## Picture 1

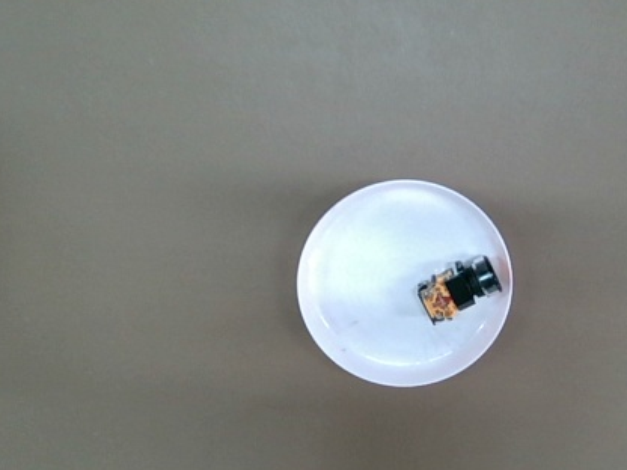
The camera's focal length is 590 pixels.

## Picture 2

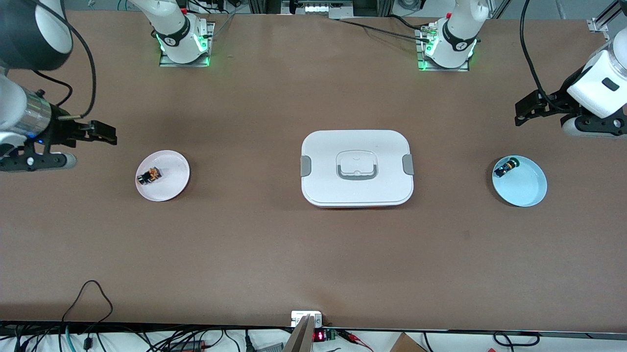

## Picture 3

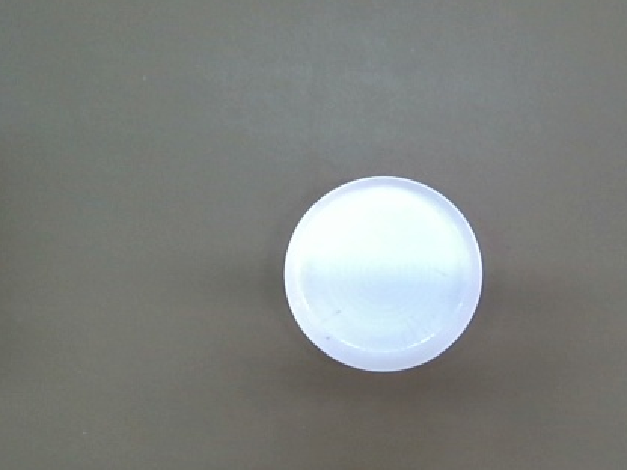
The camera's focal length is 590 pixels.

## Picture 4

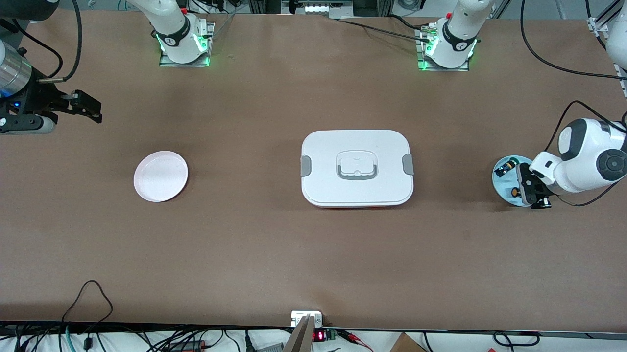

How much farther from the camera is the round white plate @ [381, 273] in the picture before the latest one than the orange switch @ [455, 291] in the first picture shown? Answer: 2.9 inches
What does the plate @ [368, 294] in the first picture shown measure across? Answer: 7.2 inches
